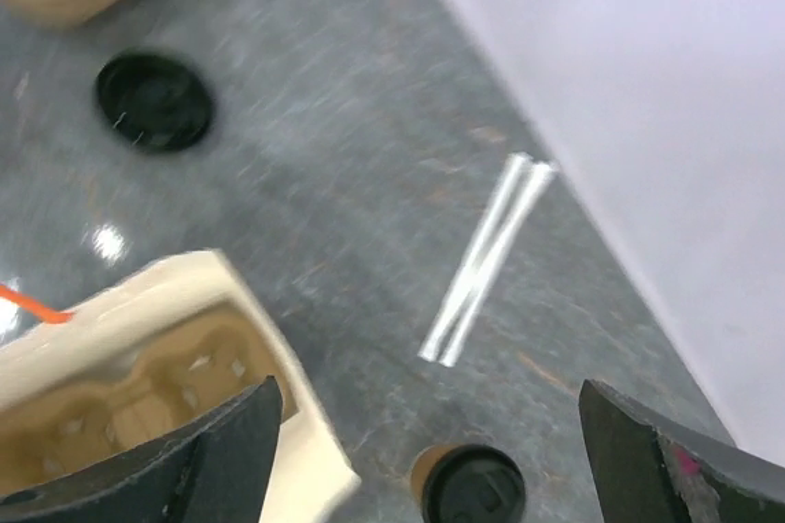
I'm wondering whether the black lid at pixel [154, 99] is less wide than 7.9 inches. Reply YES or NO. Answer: YES
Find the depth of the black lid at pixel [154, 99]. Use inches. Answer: about 18.0 inches
